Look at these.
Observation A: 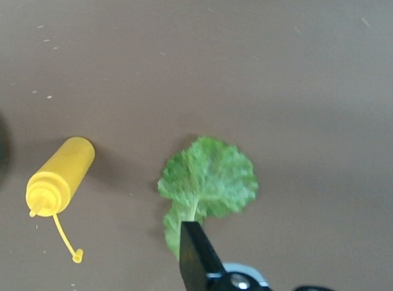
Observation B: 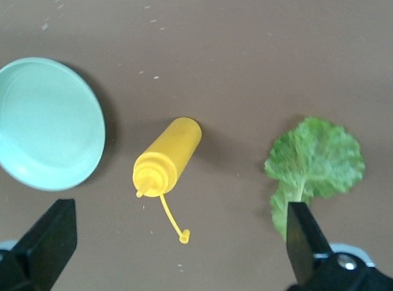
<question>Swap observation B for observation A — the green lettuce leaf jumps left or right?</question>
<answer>Left</answer>
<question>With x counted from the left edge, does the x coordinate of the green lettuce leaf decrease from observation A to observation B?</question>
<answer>No</answer>
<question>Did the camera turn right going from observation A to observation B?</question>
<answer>No</answer>
